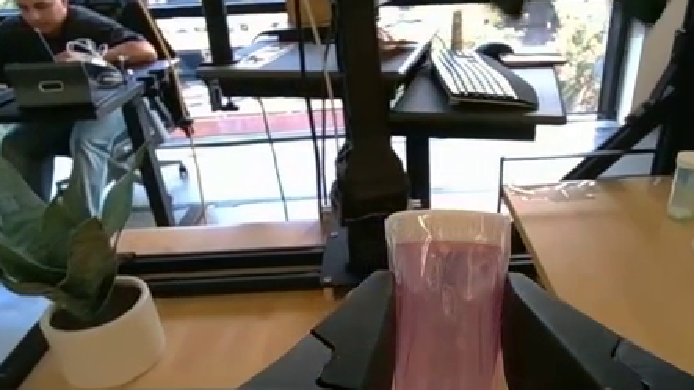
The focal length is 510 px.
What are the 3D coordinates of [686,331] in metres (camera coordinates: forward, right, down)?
(0.322, 0.235, 0.094)

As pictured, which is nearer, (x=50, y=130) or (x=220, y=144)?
(x=50, y=130)

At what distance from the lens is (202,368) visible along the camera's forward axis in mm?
549

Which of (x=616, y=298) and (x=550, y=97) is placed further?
(x=550, y=97)

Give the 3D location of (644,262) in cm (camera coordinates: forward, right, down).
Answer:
(39.6, 24.9, 5.6)

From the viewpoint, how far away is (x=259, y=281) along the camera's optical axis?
2.168 feet

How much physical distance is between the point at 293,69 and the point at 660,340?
35.74 inches

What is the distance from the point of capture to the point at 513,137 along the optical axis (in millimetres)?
998

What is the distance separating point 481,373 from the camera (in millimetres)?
100

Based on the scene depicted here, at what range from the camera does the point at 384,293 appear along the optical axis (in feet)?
0.301

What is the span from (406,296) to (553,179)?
495mm

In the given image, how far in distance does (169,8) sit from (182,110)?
0.897m

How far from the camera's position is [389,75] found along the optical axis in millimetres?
1026

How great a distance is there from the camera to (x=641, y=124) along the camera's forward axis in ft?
1.739

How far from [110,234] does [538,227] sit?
40.2cm

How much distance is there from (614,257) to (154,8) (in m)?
3.286

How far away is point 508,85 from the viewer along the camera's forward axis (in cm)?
107.6

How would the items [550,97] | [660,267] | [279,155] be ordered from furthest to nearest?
[279,155], [550,97], [660,267]

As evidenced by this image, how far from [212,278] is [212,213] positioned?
80.12 inches

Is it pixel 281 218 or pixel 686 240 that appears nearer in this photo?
pixel 686 240

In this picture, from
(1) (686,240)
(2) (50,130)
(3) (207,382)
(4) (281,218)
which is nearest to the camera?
(1) (686,240)

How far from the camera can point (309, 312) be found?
0.613 metres

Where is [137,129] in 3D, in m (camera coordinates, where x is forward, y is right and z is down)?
(2.150, -0.833, -0.262)
